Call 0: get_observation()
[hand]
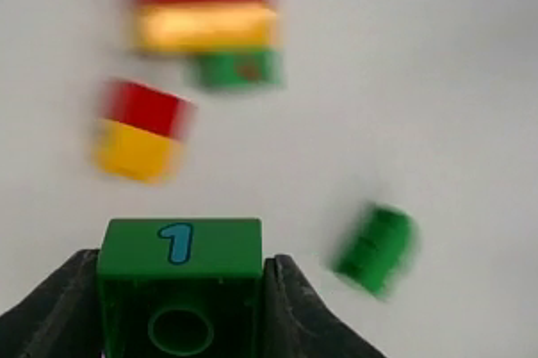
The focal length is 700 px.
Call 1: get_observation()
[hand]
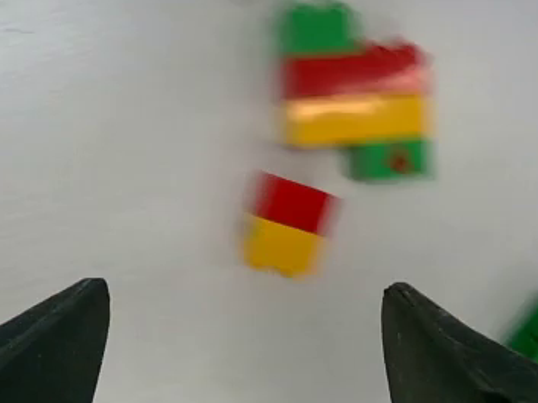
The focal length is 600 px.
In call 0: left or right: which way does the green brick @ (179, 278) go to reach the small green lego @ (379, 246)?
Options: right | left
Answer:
right
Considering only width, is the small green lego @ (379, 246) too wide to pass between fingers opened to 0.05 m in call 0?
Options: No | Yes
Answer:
No
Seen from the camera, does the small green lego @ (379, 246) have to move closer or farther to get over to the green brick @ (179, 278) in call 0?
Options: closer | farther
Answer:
closer
